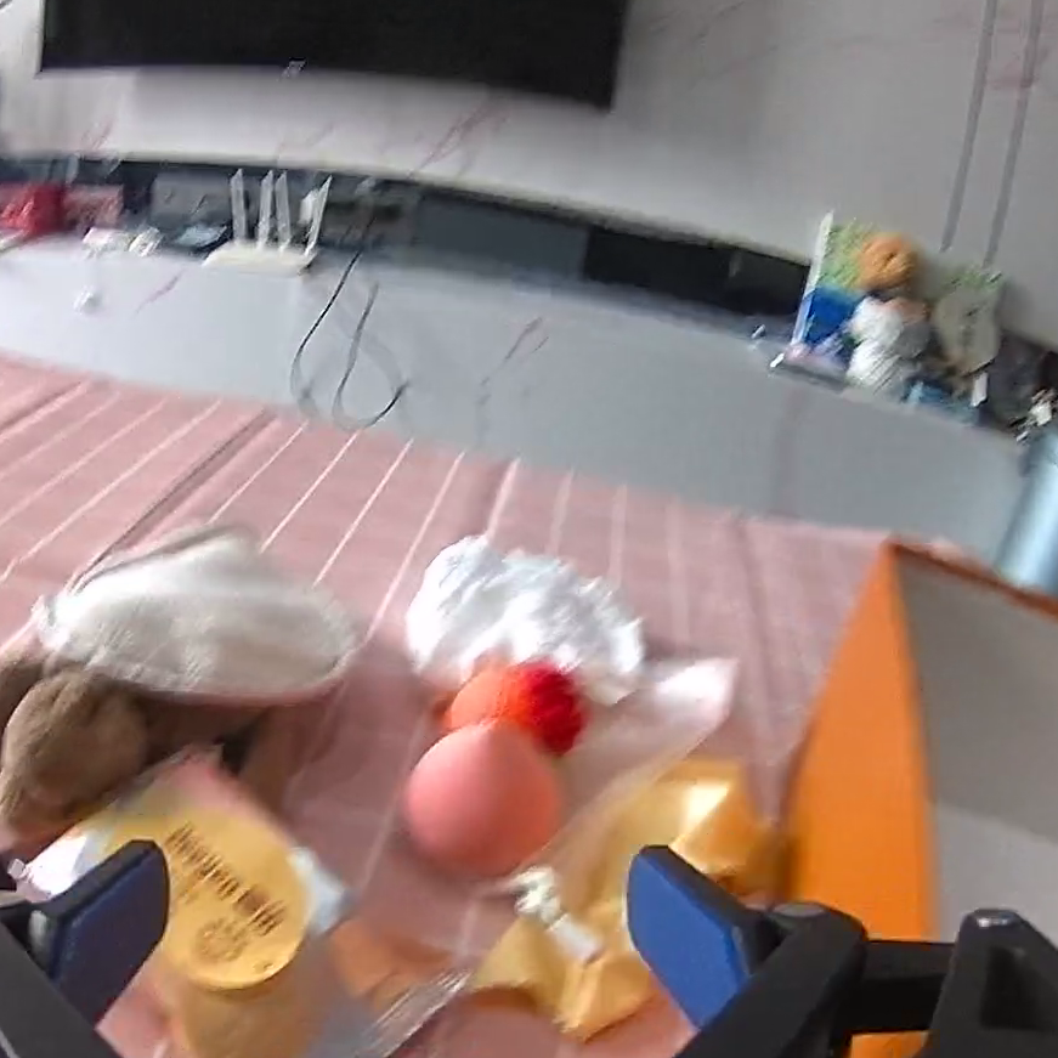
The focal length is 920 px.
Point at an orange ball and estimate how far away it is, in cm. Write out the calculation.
Location: (486, 797)
Edges: (424, 853), (540, 750)
Apparent span = sqrt((540 - 424)**2 + (853 - 750)**2) = 155 px
Actual span ~ 5.3 cm
Distance = focal length * actual span / apparent span = 920 * 5.3 / 155 = 31.5 cm
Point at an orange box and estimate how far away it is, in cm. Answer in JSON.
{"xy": [999, 747], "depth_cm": 34.3}
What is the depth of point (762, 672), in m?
0.452
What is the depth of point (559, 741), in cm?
34.1
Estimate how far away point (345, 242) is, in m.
1.709
